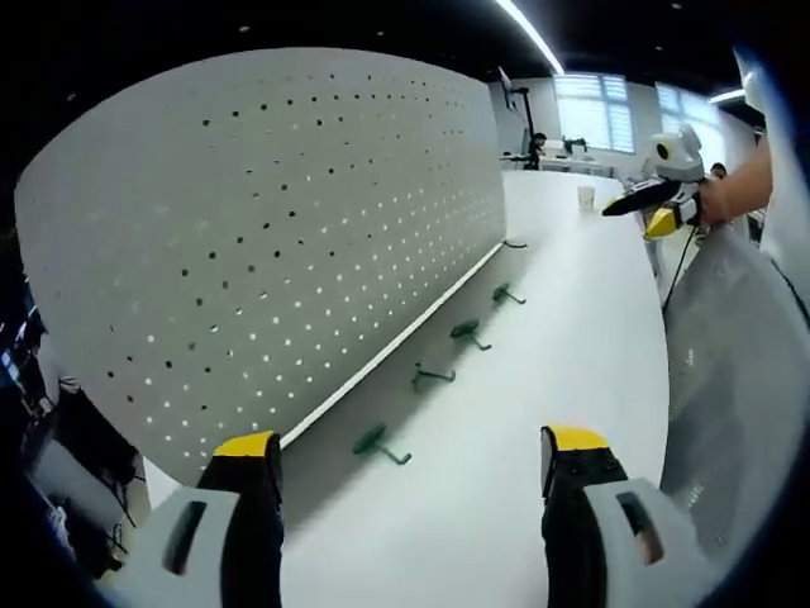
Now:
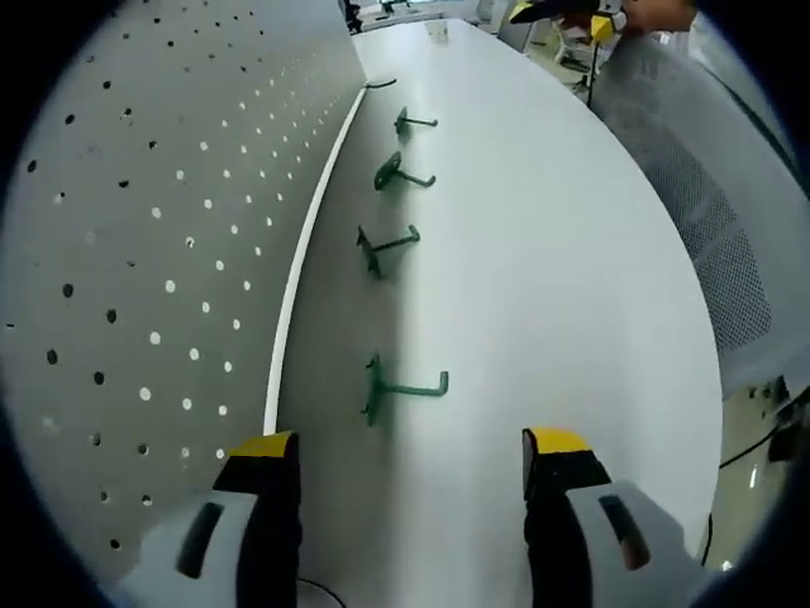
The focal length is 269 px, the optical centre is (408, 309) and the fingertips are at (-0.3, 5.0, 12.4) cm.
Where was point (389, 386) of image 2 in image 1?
[378, 445]
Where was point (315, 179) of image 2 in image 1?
[419, 310]
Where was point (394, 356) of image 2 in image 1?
[392, 433]
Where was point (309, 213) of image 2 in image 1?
[399, 336]
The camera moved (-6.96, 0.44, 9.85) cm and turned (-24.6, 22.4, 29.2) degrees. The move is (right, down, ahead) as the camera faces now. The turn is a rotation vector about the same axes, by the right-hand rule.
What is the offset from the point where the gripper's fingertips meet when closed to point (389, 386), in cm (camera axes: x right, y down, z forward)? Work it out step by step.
Match in image 1: (378, 445)
Lens distortion: too large to triangulate
Depth by eye ~ 15.6 cm
Right of the camera = (x - centre x) * depth / focal length = (389 - 408) * 15.6 / 269 = -1.1 cm
Down from the camera = (y - centre y) * depth / focal length = (386 - 309) * 15.6 / 269 = 4.5 cm
Offset = (right, down, depth) - fingertips = (-1.1, 4.5, 15.6) - (-0.3, 5.0, 12.4) = (-0.8, -0.5, 3.2) cm
Between the fingers? no
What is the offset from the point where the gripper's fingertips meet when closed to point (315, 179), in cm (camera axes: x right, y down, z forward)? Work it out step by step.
Match in image 1: (419, 310)
Lens distortion: too large to triangulate
Depth by eye ~ 23.0 cm
Right of the camera ~ -9.1 cm
Down from the camera ~ -12.8 cm
Offset = (right, down, depth) - fingertips = (-9.1, -12.8, 23.0) - (-0.3, 5.0, 12.4) = (-8.8, -17.8, 10.6) cm
Between the fingers? no
